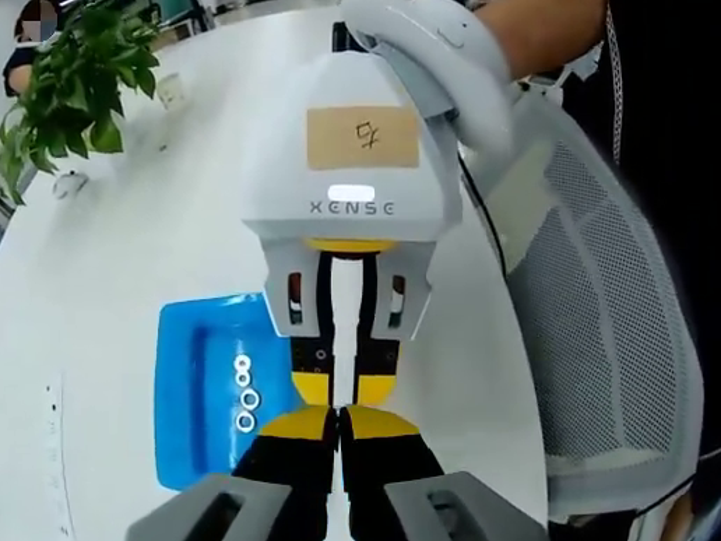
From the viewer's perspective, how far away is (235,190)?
365 millimetres

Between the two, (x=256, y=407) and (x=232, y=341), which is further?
(x=232, y=341)

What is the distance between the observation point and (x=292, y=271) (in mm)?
141

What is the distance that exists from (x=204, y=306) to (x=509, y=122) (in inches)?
10.00

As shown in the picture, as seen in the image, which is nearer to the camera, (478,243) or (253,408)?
(253,408)

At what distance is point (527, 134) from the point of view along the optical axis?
28.2 centimetres

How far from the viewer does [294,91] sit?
63 mm

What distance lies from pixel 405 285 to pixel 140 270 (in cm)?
34.3

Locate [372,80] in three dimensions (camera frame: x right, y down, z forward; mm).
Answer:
(4, -47, 63)

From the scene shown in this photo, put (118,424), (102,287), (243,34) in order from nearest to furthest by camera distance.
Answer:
(118,424), (102,287), (243,34)

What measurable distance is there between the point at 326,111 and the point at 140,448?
340mm

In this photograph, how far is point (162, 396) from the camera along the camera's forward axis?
0.628ft

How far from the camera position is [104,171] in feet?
1.372

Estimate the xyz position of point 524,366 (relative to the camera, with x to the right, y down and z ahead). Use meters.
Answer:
(0.166, 0.095, 0.252)

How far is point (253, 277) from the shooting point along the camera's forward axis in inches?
11.84

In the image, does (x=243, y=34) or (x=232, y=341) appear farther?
(x=243, y=34)

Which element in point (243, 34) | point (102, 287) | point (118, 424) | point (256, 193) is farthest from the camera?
point (243, 34)

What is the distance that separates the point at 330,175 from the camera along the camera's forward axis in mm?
64

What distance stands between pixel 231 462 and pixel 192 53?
49.21 inches

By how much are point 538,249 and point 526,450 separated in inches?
8.80

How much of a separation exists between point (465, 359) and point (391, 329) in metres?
0.148

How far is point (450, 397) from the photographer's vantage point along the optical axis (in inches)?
9.52

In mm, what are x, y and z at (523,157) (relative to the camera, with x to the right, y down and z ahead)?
(199, -136, 301)
